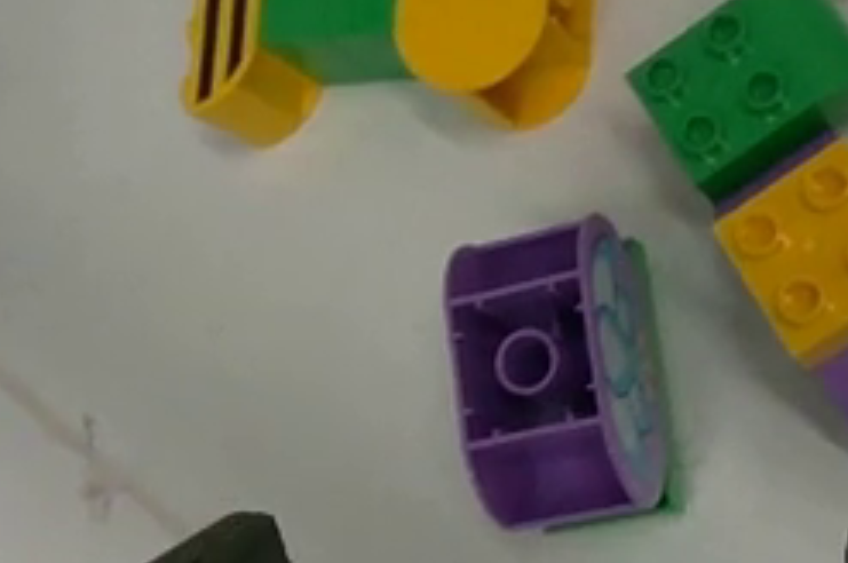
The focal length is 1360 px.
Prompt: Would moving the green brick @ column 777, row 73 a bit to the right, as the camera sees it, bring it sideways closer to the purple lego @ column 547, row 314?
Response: no

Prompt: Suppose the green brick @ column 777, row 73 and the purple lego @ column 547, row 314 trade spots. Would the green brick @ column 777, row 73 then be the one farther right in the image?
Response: no

